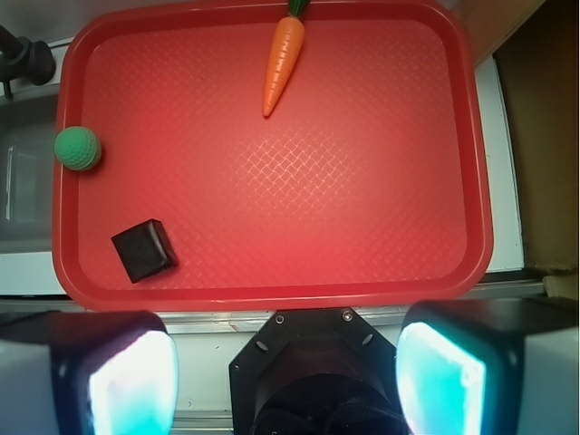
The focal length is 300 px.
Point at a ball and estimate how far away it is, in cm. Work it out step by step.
Location: (78, 149)
Edges: (54, 148), (101, 148)
Size in the image = 101 - 54 = 47 px
True size ≈ 4.2 cm
Distance from the camera = focal length * true size / size in the image = 300 * 4.2 / 47 = 26.8 cm
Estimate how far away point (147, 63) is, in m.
0.298
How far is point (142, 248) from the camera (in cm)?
26.5
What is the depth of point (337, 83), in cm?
29.1
